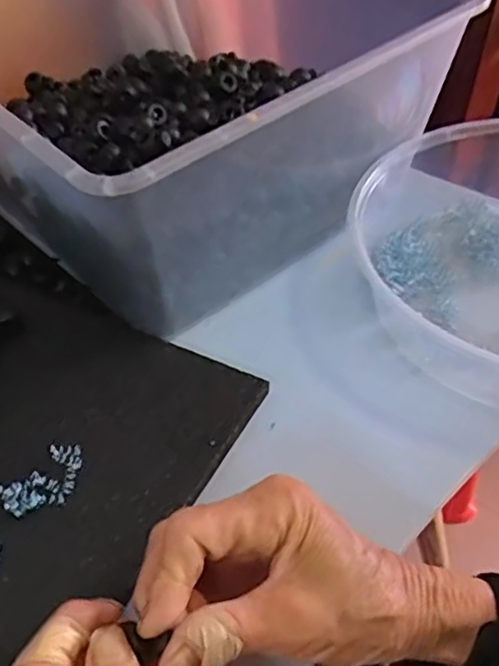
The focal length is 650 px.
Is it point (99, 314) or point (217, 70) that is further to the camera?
point (217, 70)

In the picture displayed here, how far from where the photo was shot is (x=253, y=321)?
43.7cm

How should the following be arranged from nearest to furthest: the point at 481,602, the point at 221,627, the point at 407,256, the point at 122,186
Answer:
the point at 221,627 → the point at 481,602 → the point at 122,186 → the point at 407,256

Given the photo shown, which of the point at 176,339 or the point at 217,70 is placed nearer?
the point at 176,339

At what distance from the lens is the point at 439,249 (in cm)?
46.9

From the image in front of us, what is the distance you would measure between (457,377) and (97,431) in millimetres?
213

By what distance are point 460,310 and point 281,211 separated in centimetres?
13.2

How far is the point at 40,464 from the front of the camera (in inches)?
13.45

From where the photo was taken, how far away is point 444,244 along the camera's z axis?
0.472m

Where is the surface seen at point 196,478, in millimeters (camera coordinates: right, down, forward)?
(-28, 77, 339)

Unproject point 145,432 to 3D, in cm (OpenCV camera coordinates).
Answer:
(-5.9, 5.6, 36.3)

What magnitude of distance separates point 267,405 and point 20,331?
0.550 ft

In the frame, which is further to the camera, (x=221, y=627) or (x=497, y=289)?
(x=497, y=289)

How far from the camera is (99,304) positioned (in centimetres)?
44.2

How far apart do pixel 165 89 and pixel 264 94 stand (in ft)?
0.241

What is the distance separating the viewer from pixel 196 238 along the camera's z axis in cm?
37.3

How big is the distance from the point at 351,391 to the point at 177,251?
0.440ft

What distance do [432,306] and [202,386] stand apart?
6.47 inches

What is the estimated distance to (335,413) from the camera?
1.273 feet

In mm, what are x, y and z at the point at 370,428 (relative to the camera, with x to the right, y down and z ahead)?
(70, 56, 380)

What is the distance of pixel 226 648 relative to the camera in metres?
0.231

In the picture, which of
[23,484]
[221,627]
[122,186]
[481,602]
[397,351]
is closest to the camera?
[221,627]

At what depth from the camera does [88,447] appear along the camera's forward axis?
0.355 m
